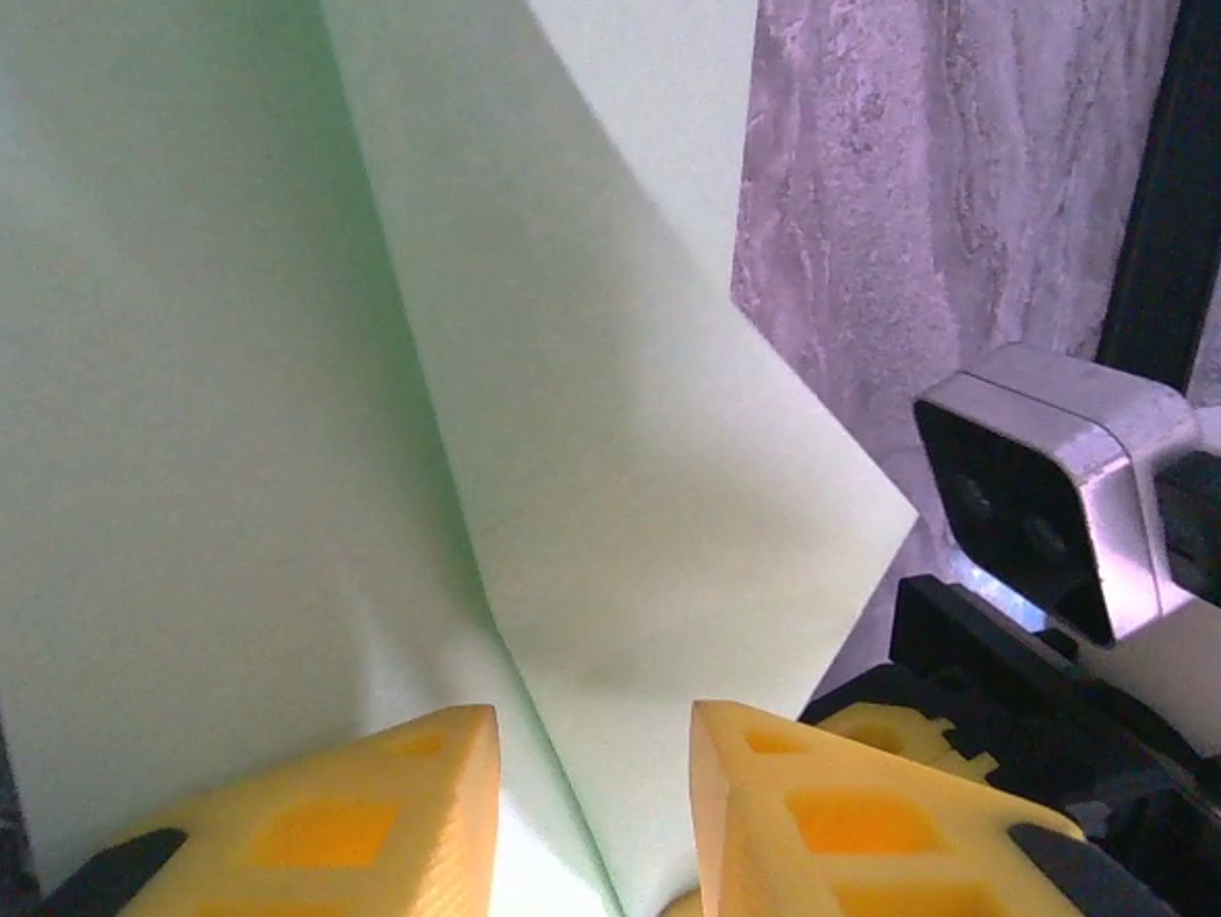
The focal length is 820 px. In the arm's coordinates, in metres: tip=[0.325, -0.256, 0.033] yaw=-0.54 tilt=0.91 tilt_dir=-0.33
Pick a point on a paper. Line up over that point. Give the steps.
Paper: pixel (222, 570)
Going straight down, the gripper lands at: (484, 693)
Offset right in the picture ≈ -0.031 m
Offset up in the picture ≈ 0.029 m
Picture right, in the arm's axes = (cos(yaw), sin(yaw)) = (cos(-0.54), sin(-0.54)) = (0.858, -0.514)
Picture up, in the arm's axes = (-sin(yaw), cos(yaw)) = (0.514, 0.858)
Move = offset right * picture right + offset up * picture up = -0.031 * (0.858, -0.514) + 0.029 * (0.514, 0.858) = (-0.012, 0.041) m
Goal = tip + move = (0.325, -0.256) + (-0.012, 0.041) = (0.313, -0.215) m
Length of the move = sqrt((-0.012)^2 + 0.041^2) = 0.043 m
Already lined up (within 0.02 m)? 0.043 >= 0.02, so no
